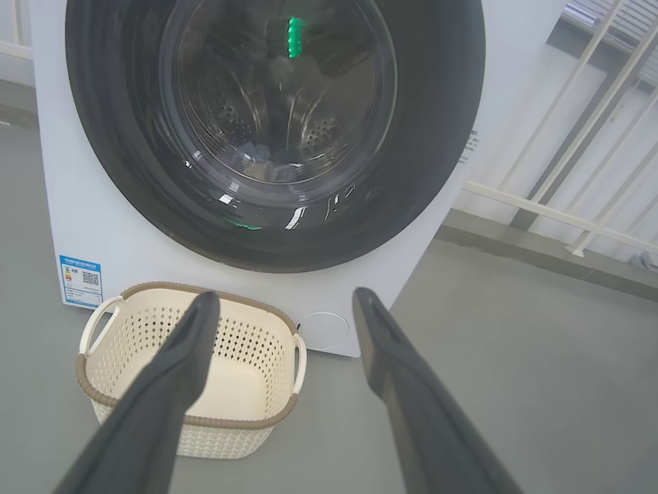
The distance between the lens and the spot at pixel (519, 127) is 132.9 centimetres.
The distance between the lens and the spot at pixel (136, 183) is 41.4 centimetres.
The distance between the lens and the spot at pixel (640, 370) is 107.4 centimetres.
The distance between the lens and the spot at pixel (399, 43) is 37.8 centimetres.
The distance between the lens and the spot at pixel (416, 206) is 45.9 centimetres.
